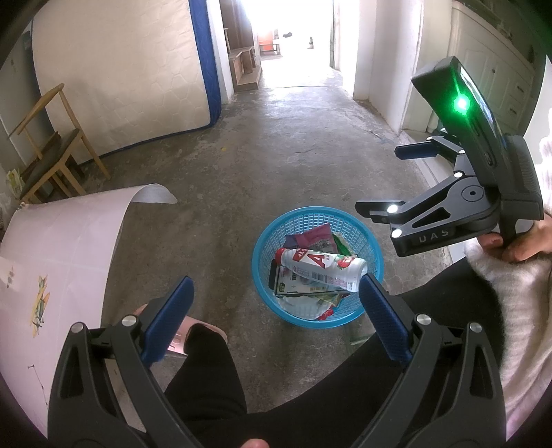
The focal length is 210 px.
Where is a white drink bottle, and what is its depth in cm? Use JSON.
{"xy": [342, 271], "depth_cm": 36.0}
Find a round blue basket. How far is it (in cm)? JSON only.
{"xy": [302, 220], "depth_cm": 47.3}
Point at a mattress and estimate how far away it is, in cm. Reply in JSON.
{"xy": [137, 69], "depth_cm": 74.8}
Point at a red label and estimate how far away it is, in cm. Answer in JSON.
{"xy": [319, 258], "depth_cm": 39.9}
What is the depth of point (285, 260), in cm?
44.8
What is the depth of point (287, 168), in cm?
86.2
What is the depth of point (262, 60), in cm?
217.0
